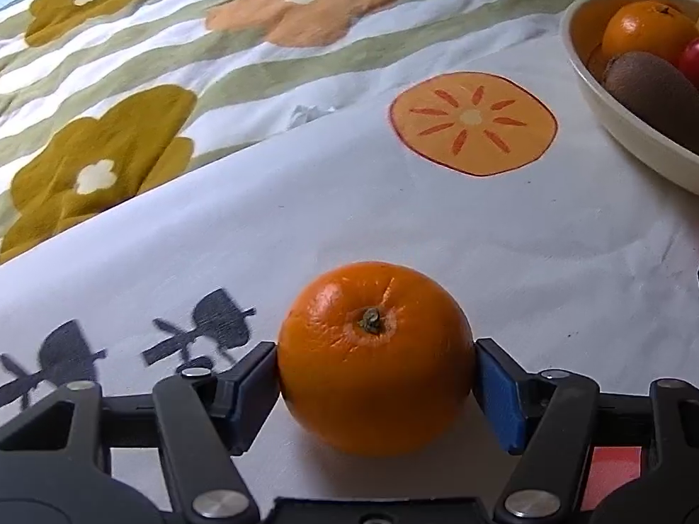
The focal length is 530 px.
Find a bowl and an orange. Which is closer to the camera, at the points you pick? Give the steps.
Bowl: at (584, 20), depth ≈ 27.2 cm
Orange: at (376, 343), depth ≈ 12.7 cm
Depths: 12.7 < 27.2
Closer: orange
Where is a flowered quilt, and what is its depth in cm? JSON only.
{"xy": [199, 47], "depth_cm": 66.6}
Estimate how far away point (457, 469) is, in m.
0.154
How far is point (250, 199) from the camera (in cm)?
23.4
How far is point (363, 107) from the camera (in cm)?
27.5
